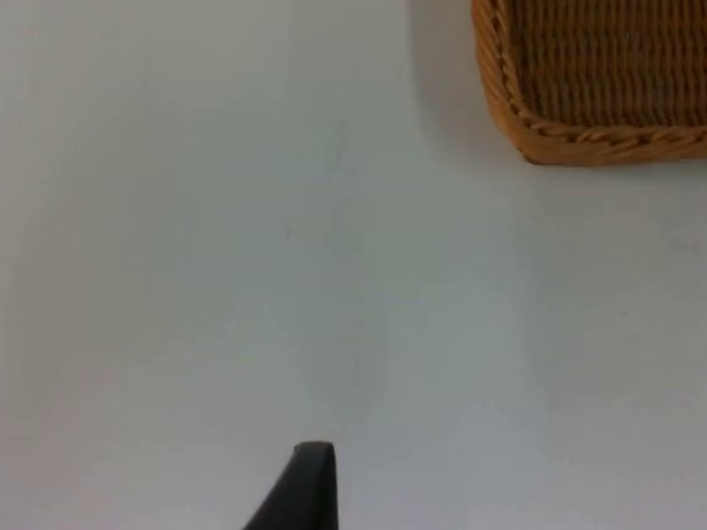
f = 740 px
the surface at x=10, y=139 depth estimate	38.2 cm
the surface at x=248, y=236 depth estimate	37.2 cm
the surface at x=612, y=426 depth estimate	35.1 cm
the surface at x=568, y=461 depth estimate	34.6 cm
